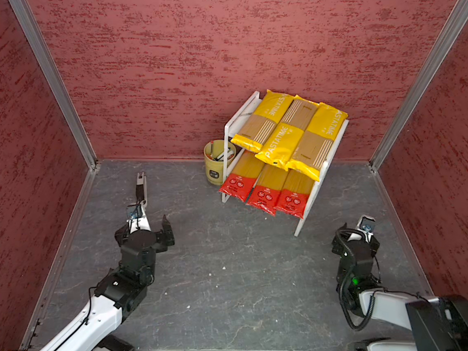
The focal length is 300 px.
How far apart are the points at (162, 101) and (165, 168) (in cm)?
28.1
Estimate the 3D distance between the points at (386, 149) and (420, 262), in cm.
45.1
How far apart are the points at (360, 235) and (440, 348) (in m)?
0.334
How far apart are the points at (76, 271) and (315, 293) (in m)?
0.738
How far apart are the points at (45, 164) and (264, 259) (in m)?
0.767
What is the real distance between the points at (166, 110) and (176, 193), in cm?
30.5
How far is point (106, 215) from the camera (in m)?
1.063
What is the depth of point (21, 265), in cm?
83.6
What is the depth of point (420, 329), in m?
0.467
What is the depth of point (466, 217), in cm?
81.3
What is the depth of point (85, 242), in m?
0.996
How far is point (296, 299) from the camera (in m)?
0.878
